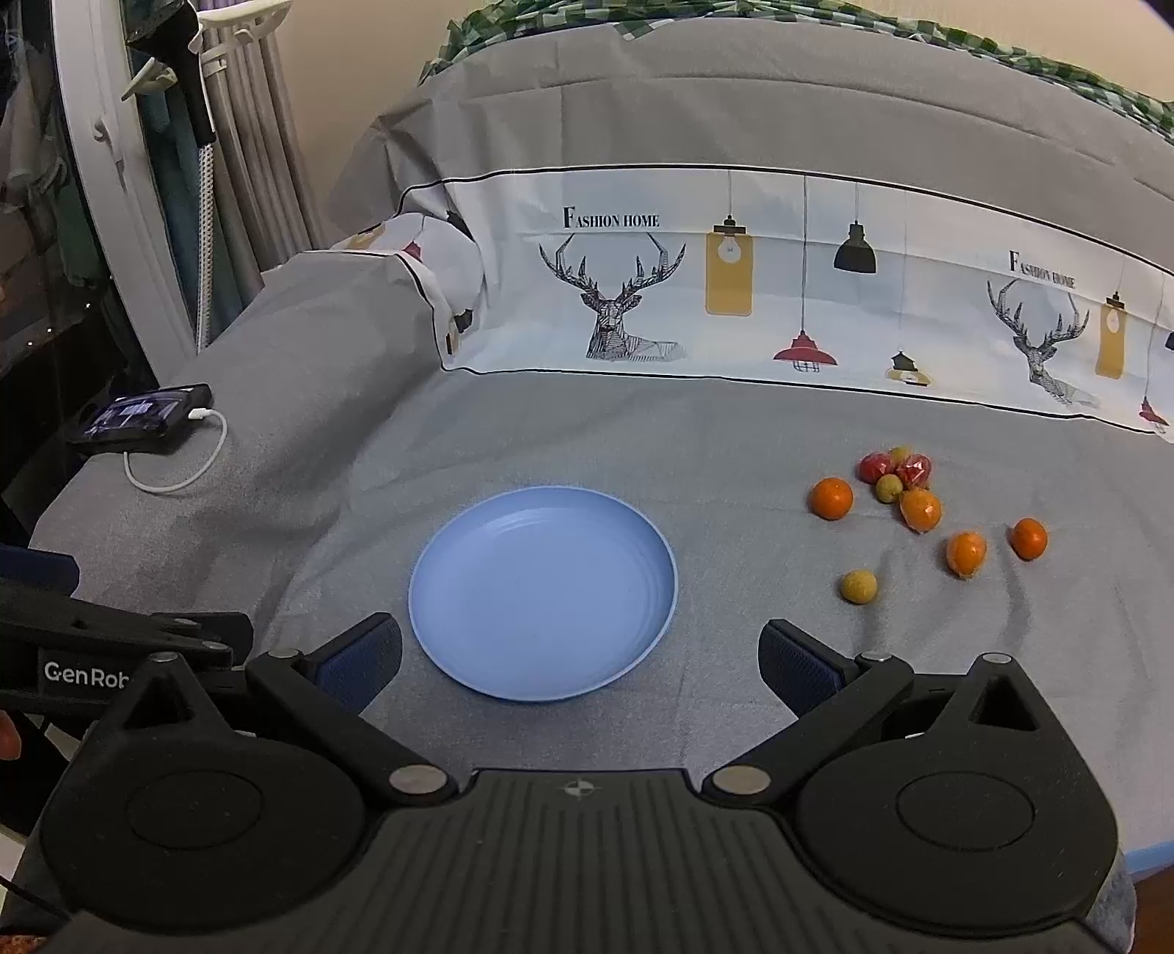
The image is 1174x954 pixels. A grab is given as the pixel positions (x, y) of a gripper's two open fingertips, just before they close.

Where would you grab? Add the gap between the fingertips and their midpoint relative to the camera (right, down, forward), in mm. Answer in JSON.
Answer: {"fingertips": [[996, 528], [1056, 558]], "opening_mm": 72, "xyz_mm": [404, 46, 375]}

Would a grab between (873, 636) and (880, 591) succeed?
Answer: No

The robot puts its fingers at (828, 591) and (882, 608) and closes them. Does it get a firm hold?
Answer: No

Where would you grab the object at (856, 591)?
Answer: [[845, 619], [861, 561]]

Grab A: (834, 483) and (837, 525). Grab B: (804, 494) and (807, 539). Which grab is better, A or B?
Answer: A

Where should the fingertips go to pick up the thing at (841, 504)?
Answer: [[801, 493], [861, 511]]

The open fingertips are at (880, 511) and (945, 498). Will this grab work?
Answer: Yes

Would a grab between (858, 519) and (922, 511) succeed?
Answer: No

